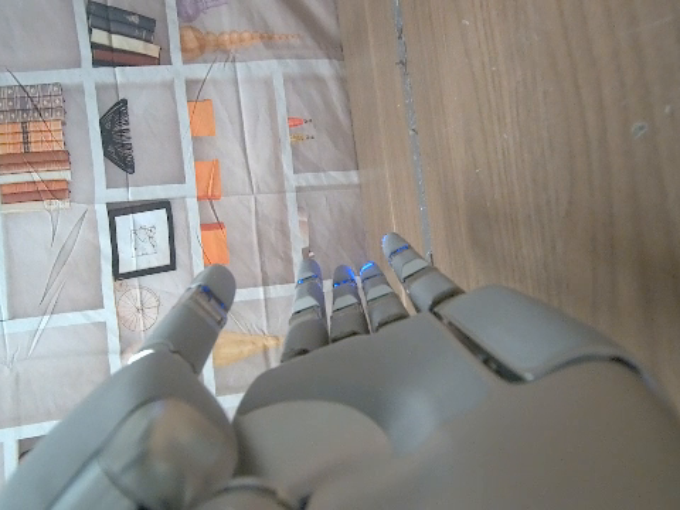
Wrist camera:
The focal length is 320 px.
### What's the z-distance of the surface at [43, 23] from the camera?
19.5 inches.

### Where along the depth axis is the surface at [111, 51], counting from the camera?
About 19.9 inches.

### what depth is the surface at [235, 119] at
Depth: 20.5 inches.

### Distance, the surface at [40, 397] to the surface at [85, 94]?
Roughly 17.1 inches.

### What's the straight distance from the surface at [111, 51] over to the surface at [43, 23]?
They're about 4.2 inches apart.

